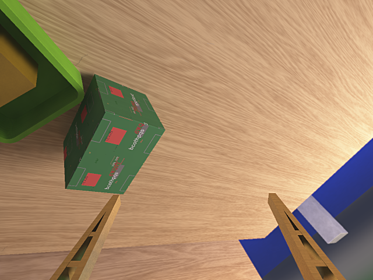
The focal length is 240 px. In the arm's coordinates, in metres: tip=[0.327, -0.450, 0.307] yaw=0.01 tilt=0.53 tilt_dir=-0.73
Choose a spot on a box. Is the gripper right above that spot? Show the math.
Box: at (109, 138)
Going straight down, the gripper lands at: (115, 48)
Offset right in the image ≈ -0.037 m
Offset up in the image ≈ -0.062 m
Image right, in the arm's axes = (cos(yaw), sin(yaw)) = (cos(0.01), sin(0.01)) = (1.000, 0.010)
Image up, in the arm's axes = (-sin(yaw), cos(yaw)) = (-0.010, 1.000)
Move = offset right × image right + offset up × image up = -0.037 × (1.000, 0.010) + (-0.062) × (-0.010, 1.000) = (-0.036, -0.062) m
Goal = tip + move = (0.327, -0.450) + (-0.036, -0.062) = (0.291, -0.512) m
Distance to move = √((-0.036)² + (-0.062)²) = 0.072 m
Lined up (within 0.02 m)? 0.072 ≥ 0.02, so no
